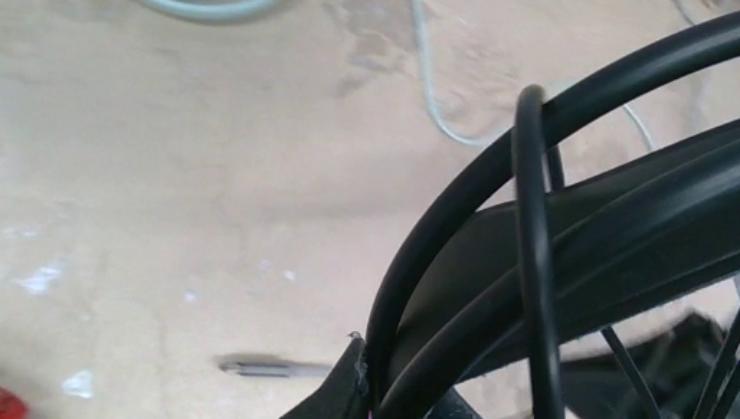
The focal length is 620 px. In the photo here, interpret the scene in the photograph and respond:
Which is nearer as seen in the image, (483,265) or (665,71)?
(665,71)

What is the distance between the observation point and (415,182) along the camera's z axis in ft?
1.690

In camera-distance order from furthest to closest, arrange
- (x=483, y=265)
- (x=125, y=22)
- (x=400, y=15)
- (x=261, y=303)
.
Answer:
(x=400, y=15) > (x=261, y=303) > (x=125, y=22) > (x=483, y=265)

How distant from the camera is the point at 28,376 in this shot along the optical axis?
389mm

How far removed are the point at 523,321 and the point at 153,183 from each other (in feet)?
1.220

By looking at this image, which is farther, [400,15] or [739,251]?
[400,15]

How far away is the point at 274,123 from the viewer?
0.462 meters

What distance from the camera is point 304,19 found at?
47.4 centimetres

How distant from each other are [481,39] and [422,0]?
6.6cm

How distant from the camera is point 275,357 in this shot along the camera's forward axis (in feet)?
1.506

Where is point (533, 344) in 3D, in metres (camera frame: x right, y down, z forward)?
(0.024, 0.020, 0.087)

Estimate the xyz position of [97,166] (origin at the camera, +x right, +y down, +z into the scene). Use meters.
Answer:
(-0.170, -0.026, 0.410)

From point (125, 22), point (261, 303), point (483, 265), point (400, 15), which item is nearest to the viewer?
point (483, 265)

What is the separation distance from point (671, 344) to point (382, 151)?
26.1cm

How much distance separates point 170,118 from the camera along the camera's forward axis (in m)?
0.430

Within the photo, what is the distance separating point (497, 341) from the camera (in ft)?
0.308

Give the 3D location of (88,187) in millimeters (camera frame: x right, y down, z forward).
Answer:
(-175, -13, 407)

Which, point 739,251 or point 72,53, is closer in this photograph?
point 739,251

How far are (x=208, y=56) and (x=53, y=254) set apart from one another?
0.162m

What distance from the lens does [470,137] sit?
21.33 inches

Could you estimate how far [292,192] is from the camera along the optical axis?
18.39 inches

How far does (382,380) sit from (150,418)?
34.8 centimetres

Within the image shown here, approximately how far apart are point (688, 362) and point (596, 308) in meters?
0.353
